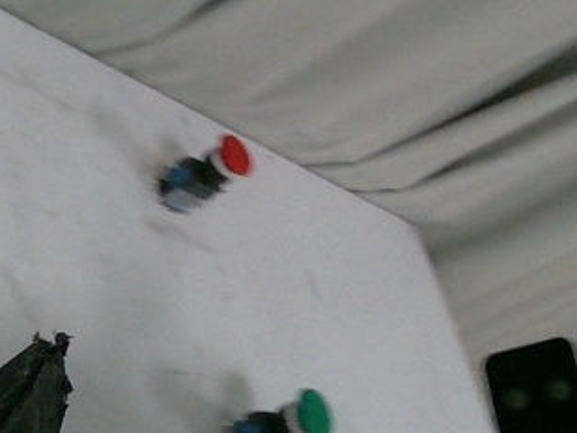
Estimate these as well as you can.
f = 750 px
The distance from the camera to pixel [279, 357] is 65.3 centimetres.
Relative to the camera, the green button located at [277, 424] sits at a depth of 52.3 centimetres.
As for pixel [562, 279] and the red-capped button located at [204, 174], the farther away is pixel [562, 279].
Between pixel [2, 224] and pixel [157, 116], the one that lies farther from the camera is pixel [157, 116].
